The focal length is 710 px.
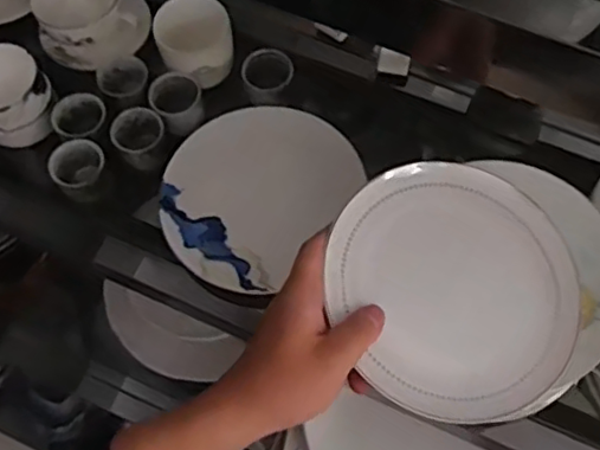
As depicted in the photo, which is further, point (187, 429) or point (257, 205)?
point (257, 205)

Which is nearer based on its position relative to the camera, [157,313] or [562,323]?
[562,323]

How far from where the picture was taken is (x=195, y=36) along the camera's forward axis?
69.2 centimetres

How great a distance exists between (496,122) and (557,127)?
0.225 ft

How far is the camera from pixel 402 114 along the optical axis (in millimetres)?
992

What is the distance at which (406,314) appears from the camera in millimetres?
492

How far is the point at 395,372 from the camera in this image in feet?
1.539

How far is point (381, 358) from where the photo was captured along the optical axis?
47.1 centimetres

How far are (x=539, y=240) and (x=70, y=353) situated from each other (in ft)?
3.822

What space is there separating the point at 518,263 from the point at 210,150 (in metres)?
0.328

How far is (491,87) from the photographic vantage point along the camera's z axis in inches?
30.56

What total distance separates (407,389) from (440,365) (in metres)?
0.032

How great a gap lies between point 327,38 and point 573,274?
399 millimetres

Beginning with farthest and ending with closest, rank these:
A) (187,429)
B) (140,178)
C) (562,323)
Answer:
(140,178), (562,323), (187,429)

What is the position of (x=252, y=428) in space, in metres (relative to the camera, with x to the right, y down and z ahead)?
(-0.029, 0.125, 0.439)

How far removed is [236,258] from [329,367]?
0.733ft

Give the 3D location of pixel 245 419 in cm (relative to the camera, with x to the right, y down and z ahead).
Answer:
(-3.3, 11.9, 43.6)

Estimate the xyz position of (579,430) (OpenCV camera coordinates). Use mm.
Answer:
(274, 201, 675)

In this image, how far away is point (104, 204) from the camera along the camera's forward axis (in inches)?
27.70

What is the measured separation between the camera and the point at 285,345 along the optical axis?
0.435 metres

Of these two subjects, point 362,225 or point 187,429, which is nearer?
point 187,429

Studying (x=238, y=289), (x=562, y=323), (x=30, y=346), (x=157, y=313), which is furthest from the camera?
(x=30, y=346)

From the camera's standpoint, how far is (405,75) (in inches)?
28.93
